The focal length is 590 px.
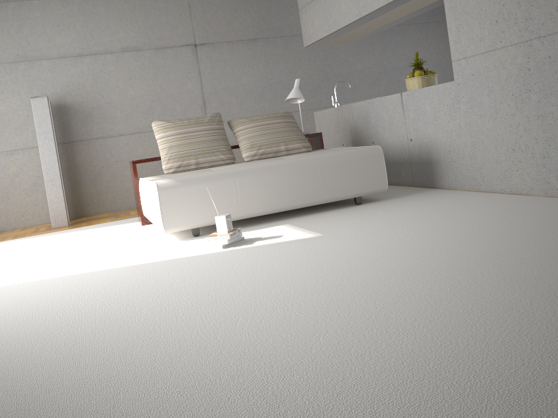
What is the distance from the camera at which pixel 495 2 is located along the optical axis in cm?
455

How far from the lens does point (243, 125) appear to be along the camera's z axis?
6.53m

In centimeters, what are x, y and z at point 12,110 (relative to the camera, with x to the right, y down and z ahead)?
(-372, -138, 805)

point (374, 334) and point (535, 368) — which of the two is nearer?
point (535, 368)

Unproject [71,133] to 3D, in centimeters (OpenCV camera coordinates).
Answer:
(-299, -109, 832)

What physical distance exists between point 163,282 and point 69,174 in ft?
17.9

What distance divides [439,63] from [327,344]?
8956 millimetres

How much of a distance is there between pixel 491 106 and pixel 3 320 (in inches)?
155

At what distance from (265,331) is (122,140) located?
675cm

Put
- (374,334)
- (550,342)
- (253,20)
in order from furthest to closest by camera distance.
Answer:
(253,20) → (374,334) → (550,342)

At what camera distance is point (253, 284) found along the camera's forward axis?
3146mm

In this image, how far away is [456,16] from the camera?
5037 mm

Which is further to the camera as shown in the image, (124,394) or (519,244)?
(519,244)

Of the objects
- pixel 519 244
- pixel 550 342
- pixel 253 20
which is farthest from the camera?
pixel 253 20

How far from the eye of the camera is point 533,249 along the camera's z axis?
9.88 feet

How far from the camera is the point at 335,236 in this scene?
163 inches

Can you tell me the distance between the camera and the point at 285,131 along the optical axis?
6.48 metres

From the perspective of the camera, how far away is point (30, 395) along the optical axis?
2068mm

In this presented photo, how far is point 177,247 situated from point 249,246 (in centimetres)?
74

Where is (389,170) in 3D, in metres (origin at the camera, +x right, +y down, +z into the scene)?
(1.27, -0.45, 6.70)

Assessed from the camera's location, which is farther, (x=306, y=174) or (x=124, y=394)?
(x=306, y=174)

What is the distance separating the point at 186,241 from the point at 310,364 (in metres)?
3.02

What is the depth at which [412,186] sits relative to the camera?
629 centimetres
